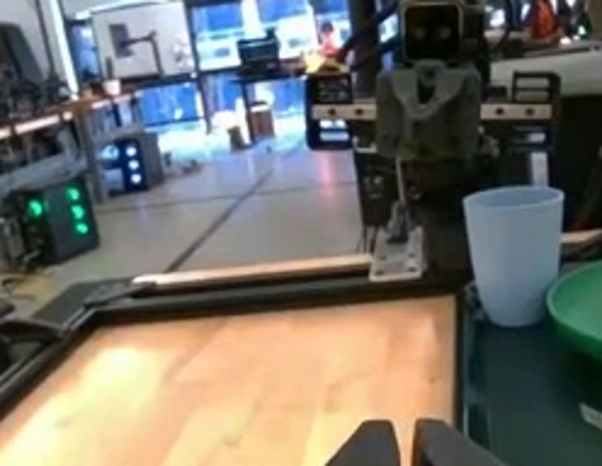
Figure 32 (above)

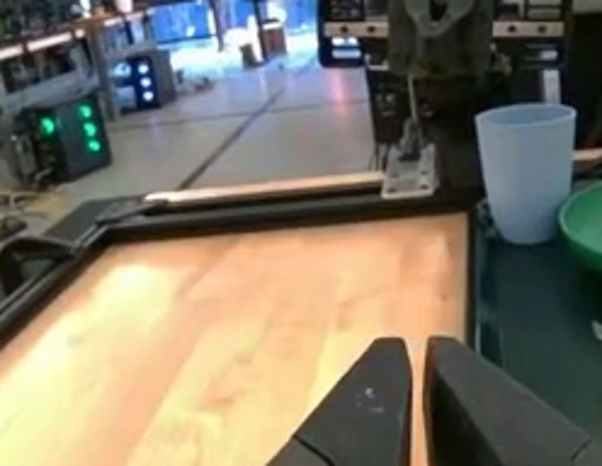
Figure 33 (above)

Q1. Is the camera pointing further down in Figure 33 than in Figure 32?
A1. yes

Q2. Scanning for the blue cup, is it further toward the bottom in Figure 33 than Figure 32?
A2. no

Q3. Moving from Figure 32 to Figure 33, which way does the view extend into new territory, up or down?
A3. down

